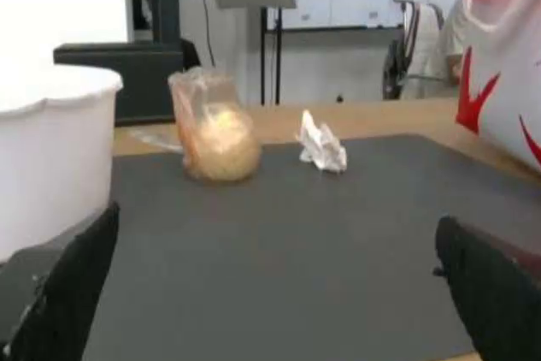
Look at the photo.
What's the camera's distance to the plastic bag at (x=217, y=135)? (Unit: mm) 439
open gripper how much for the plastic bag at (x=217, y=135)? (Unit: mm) 81
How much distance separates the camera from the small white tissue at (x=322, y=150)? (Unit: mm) 482
